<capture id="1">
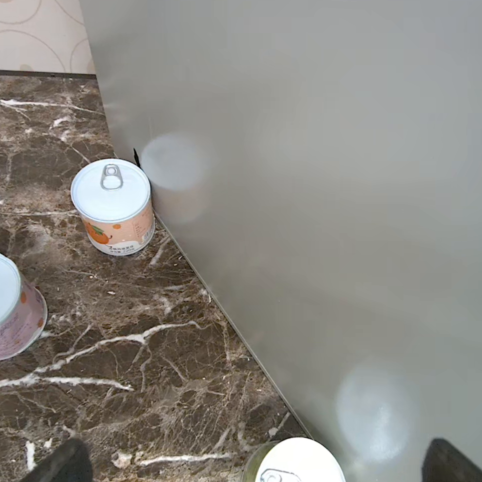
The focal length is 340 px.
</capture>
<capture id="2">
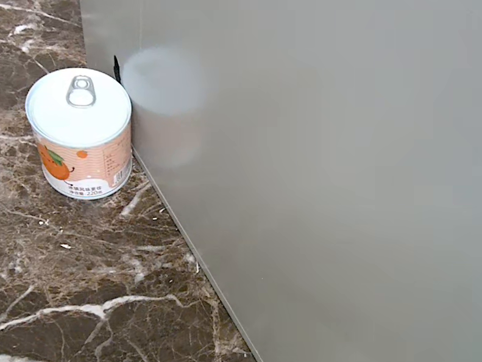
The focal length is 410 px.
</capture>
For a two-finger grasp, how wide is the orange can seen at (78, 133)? 7.1 centimeters.
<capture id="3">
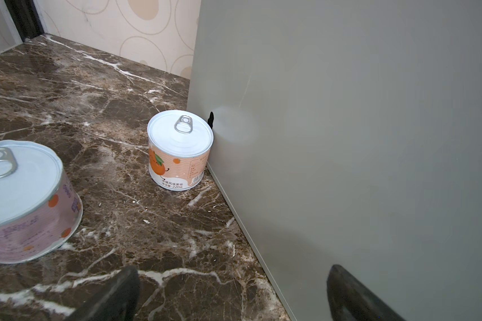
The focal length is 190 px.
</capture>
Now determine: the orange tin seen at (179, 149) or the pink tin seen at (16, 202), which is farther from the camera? The orange tin.
